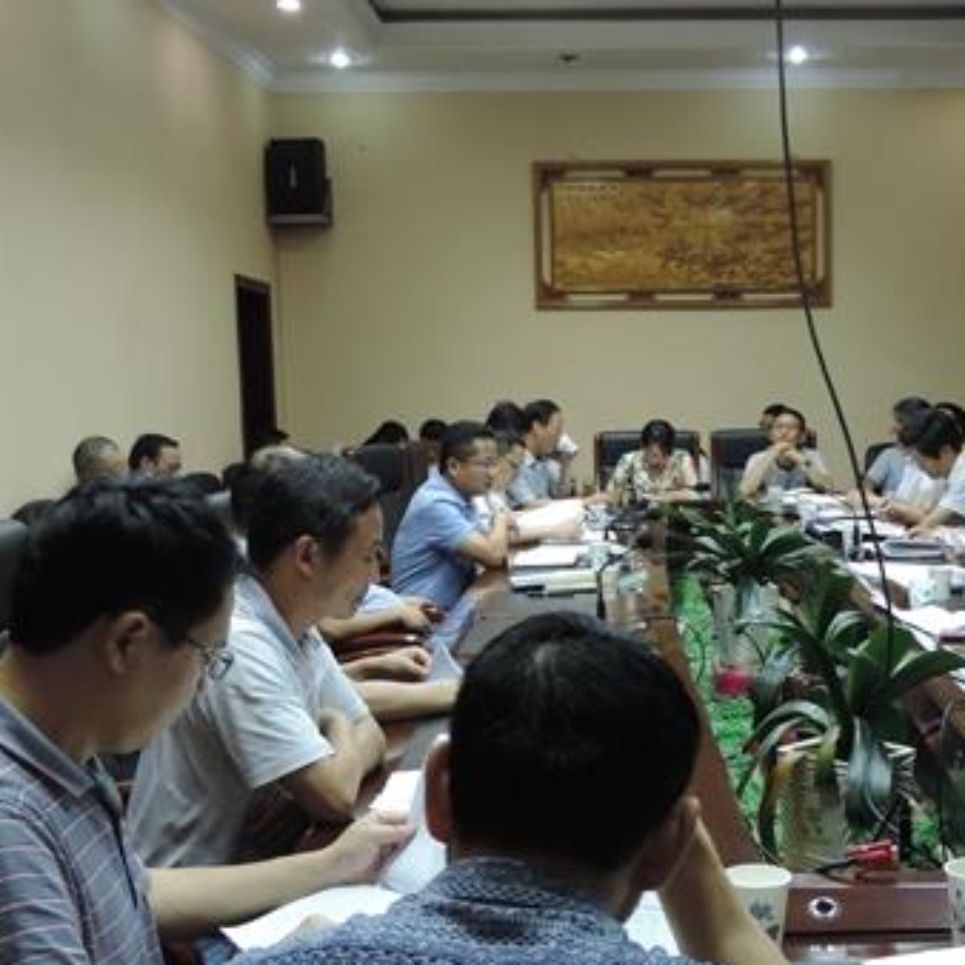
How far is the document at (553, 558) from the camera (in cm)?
535.2
